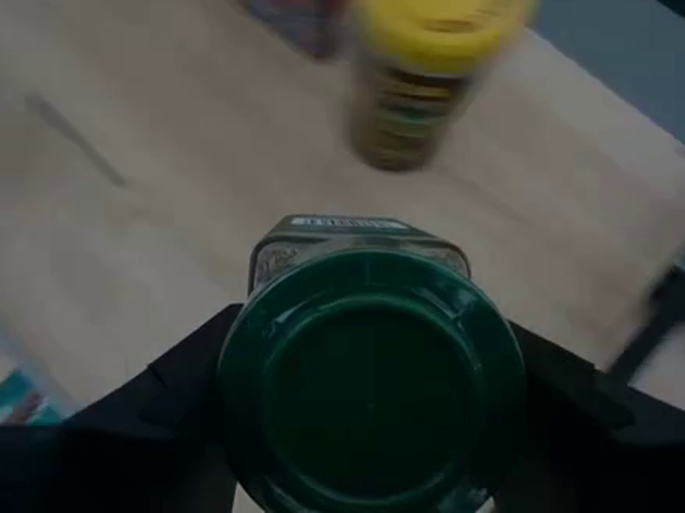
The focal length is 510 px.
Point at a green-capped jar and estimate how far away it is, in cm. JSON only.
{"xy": [370, 375], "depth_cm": 7.1}
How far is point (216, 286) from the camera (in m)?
0.39
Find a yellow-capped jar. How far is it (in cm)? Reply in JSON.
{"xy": [443, 0], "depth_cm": 14.1}
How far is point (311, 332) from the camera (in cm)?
7.1
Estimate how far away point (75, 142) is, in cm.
40.8
